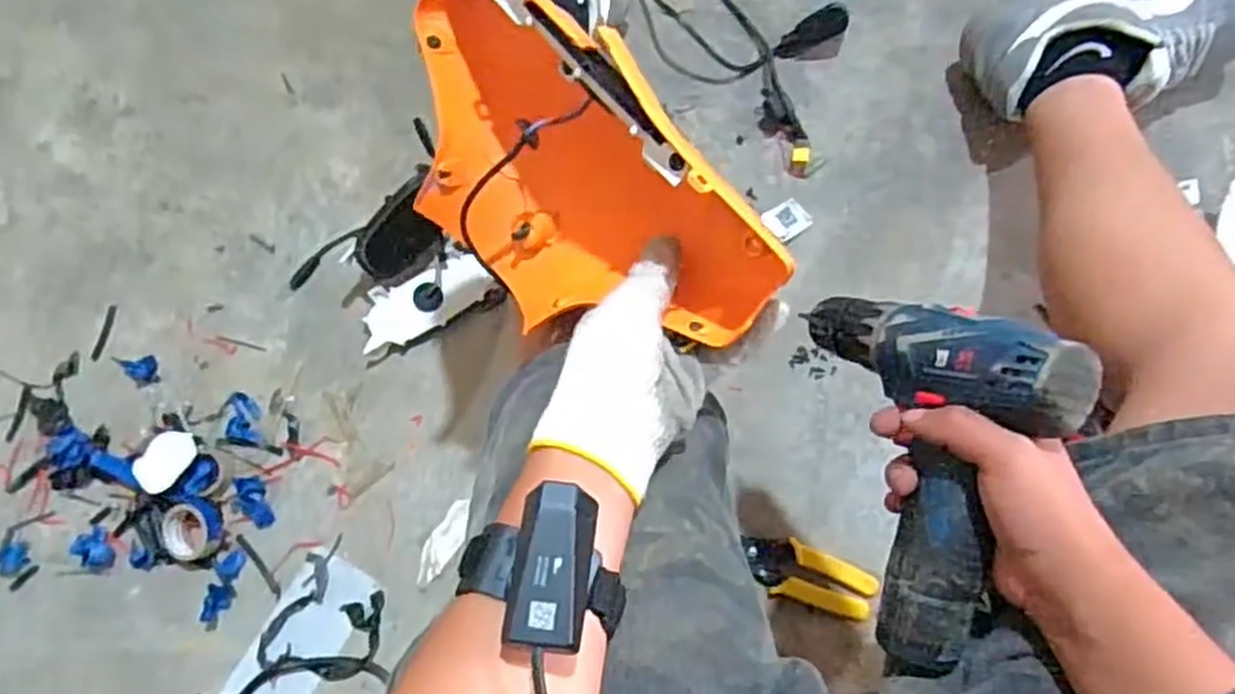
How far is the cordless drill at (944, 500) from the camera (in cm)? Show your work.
Opposite edges: (932, 304), (932, 678)
Actual size ≈ 21.0 cm
Size in the image = 678 - 304 = 374 px
Focal length ≈ 780 px
Distance = focal length × actual size / size in the image = 780 × 21.0 / 374 = 43.8 cm
